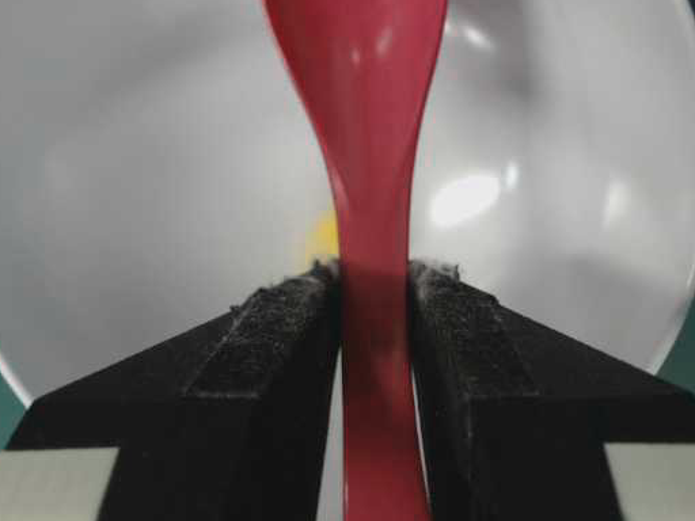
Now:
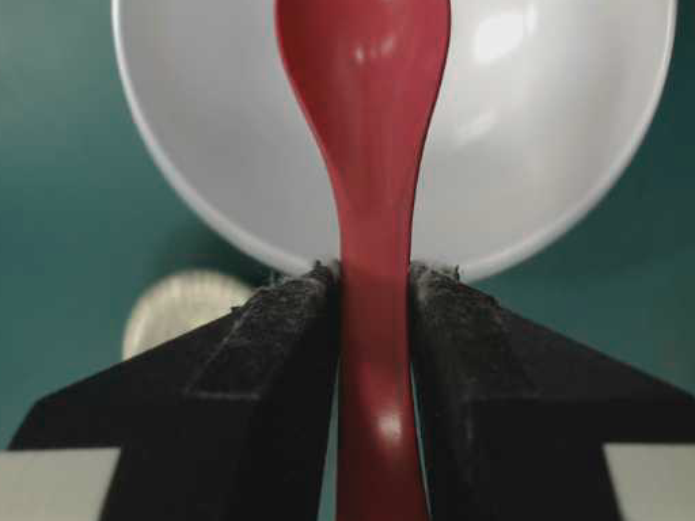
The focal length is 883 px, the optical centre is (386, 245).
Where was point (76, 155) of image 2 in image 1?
out of view
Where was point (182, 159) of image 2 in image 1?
[47, 369]
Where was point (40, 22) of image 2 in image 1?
out of view
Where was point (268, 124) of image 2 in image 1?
[174, 291]
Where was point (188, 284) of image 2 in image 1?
hidden
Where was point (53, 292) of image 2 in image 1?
out of view
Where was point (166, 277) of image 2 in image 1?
hidden
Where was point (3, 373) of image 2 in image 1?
out of view
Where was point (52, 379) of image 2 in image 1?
out of view
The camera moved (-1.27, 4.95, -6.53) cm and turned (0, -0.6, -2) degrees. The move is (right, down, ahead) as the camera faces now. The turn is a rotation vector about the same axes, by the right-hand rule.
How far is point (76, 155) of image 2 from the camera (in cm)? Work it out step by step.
In image 1: out of view, so can't triangulate
Depth ≈ 32.5 cm
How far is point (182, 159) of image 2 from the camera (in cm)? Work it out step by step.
In image 1: (47, 369)
Lens distortion: small
With the camera's turn undone = (47, 369) rotated by (0, 0.6, 2) degrees = (53, 357)
Disparity in y = 357 − 159 = 198 px
Pixels from centre = 357 − 245 = 112 px
Depth = (focal length × move down − pixels from centre × move ahead) ÷ disparity = (883 × 4.95 − 112 × (-6.53)) ÷ 198 = (4370.85 − (-731.36)) ÷ 198 = 5102.21 ÷ 198 = 25.8 cm
